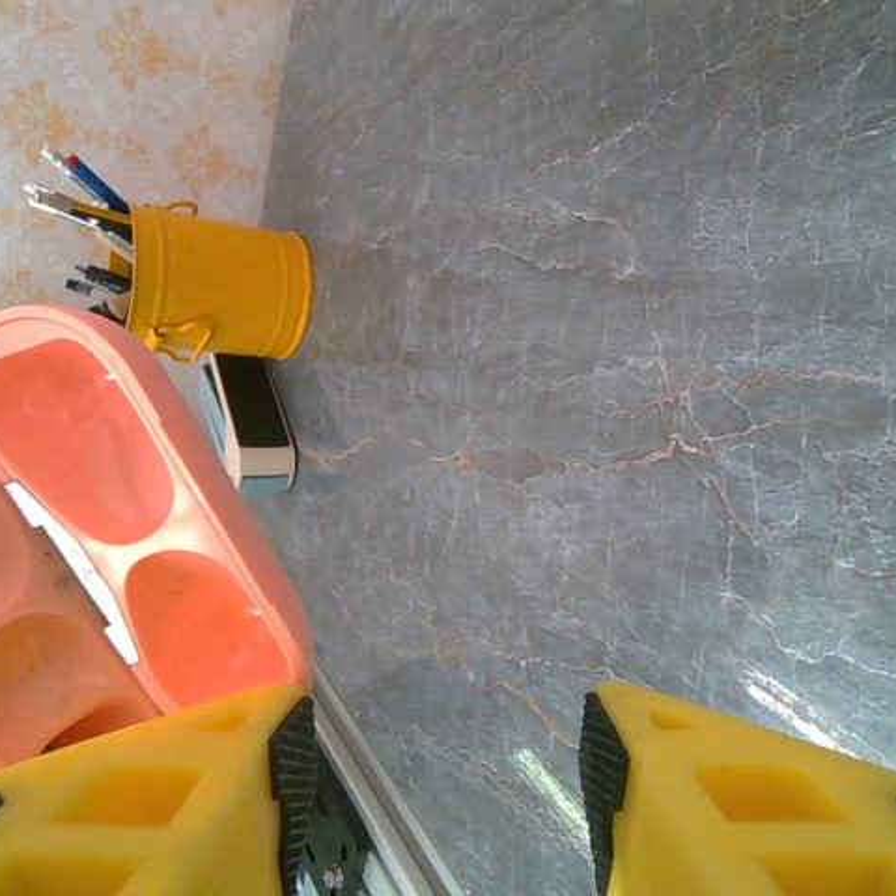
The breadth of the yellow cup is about 11.4 cm.
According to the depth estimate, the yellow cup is 46.5 cm from the camera.
